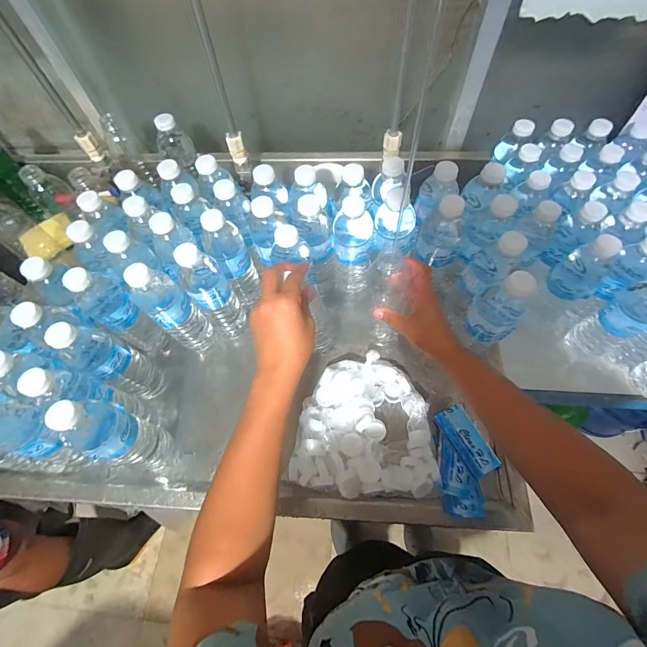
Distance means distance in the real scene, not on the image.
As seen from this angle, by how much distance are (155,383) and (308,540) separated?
3.039 ft

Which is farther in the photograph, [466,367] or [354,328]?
[354,328]

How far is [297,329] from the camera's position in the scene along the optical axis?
378 millimetres

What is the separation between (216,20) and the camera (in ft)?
1.839

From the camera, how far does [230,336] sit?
0.613 metres

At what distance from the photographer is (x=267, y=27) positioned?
22.99 inches

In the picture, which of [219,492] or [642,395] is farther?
[642,395]

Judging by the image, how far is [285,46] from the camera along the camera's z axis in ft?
1.987

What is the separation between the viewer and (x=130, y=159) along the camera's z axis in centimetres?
67.2

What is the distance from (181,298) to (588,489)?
53.5cm

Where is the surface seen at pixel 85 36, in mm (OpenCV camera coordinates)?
(-411, -498, 608)

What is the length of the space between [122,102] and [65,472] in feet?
2.236

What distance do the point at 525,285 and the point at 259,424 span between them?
34.2 cm

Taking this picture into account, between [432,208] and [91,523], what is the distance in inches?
45.40

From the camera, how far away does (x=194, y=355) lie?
0.613 meters

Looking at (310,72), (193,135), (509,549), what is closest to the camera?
(310,72)

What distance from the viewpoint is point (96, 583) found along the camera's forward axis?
1155mm

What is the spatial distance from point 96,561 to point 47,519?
452 millimetres

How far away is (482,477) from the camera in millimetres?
496

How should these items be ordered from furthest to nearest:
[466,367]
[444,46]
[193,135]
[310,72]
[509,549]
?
1. [509,549]
2. [193,135]
3. [310,72]
4. [444,46]
5. [466,367]

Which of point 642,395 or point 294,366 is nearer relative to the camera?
point 294,366

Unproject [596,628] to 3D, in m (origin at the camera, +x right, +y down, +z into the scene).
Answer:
(0.186, 0.207, 0.239)

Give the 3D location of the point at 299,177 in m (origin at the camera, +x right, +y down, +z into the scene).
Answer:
(-0.035, -0.214, 0.514)
